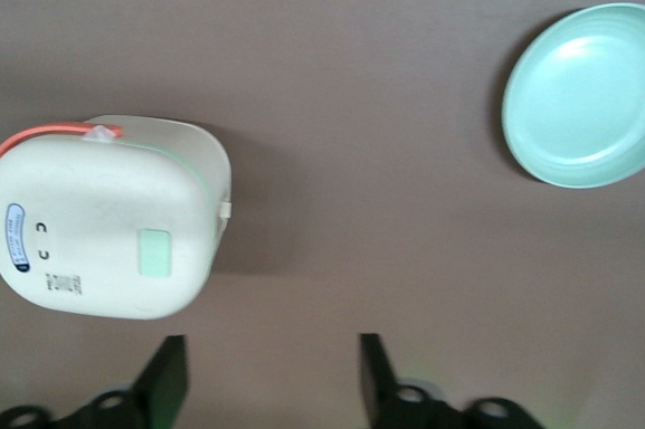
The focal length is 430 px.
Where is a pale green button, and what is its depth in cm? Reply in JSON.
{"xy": [155, 241], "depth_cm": 35.8}
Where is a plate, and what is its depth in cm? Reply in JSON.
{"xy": [580, 93], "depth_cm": 47.7}
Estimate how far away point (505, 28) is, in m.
0.46
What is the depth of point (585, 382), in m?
0.62
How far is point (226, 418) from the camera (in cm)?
65.9
